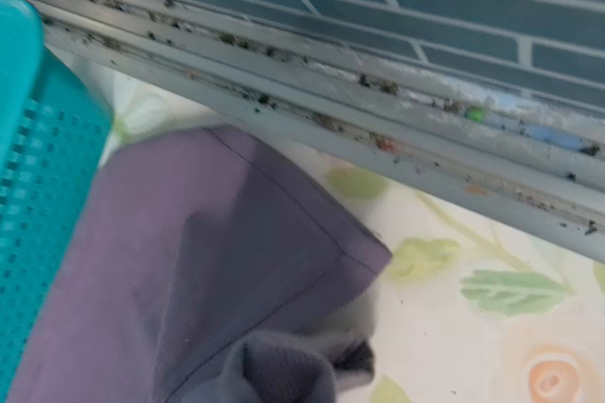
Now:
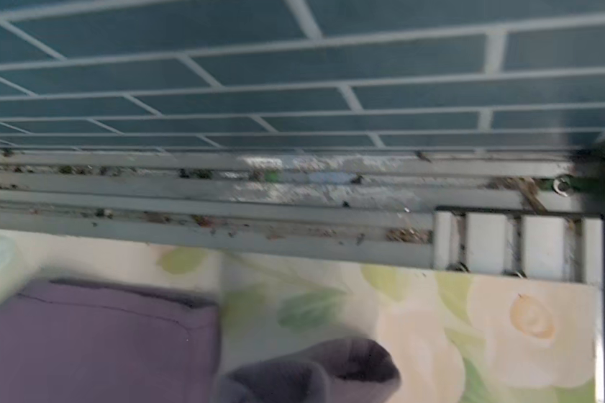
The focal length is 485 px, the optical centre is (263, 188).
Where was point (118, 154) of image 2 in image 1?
[291, 38]
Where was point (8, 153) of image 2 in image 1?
[170, 4]
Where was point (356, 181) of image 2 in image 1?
[589, 151]
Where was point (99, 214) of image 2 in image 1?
[262, 100]
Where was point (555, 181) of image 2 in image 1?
out of view
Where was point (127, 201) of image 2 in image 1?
[299, 95]
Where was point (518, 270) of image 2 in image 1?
out of view
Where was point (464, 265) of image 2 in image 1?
out of view
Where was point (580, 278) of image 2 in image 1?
out of view
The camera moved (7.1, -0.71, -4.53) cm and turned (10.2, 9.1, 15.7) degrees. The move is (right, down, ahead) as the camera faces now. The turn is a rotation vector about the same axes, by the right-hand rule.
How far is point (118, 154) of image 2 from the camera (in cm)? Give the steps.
Same point in image 1: (291, 38)
Lens distortion: small, but non-square pixels can throw off triangulation
Estimated depth ≈ 43.8 cm
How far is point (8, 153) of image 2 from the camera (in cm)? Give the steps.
Same point in image 1: (170, 4)
Lens distortion: small, but non-square pixels can throw off triangulation
Estimated depth ≈ 48.5 cm
